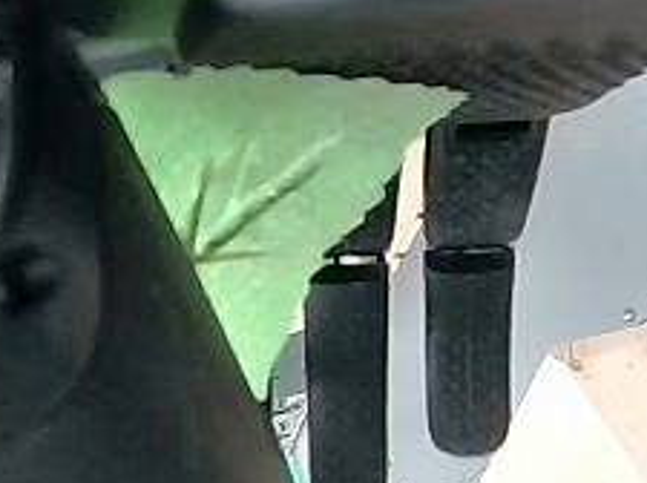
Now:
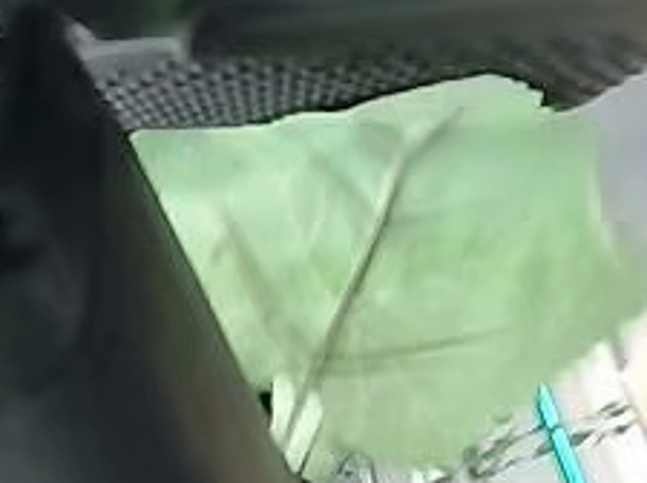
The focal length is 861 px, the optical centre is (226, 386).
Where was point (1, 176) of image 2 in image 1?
on the gripper
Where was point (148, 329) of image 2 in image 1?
on the gripper
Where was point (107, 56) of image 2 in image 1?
on the gripper
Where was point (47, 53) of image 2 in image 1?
on the gripper
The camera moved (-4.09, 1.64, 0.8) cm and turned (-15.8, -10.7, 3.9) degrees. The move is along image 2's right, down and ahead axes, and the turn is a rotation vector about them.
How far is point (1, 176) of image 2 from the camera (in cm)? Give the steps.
Match in image 1: it moves with the camera, so can't triangulate
Depth by eye ≈ 5.4 cm
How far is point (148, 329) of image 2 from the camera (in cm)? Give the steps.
Match in image 1: it moves with the camera, so can't triangulate
Depth by eye ≈ 6.1 cm
